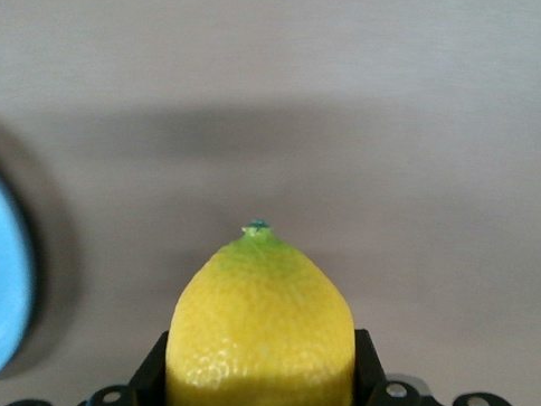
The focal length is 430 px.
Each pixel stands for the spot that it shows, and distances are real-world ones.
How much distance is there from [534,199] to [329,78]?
130 mm

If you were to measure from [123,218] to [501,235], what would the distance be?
0.222 meters

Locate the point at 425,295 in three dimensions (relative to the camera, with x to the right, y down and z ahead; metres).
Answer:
(0.092, 0.055, 0.252)

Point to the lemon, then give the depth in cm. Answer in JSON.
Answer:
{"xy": [260, 349], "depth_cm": 11.7}

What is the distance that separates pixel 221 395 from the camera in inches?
4.51

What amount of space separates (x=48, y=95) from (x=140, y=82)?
58 millimetres

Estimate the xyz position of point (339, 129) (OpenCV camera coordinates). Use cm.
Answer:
(3.8, -4.1, 23.5)

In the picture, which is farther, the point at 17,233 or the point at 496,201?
the point at 17,233

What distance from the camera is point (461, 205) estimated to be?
235mm

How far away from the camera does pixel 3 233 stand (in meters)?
0.275

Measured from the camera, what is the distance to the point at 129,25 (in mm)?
239

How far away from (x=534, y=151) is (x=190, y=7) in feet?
0.656

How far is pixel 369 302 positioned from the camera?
0.259 m

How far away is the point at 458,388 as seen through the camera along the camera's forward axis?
26.4 centimetres

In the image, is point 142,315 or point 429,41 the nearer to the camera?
point 429,41

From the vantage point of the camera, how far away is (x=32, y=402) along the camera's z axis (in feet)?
0.370

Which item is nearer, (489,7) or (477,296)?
(489,7)

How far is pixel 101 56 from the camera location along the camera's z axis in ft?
0.809
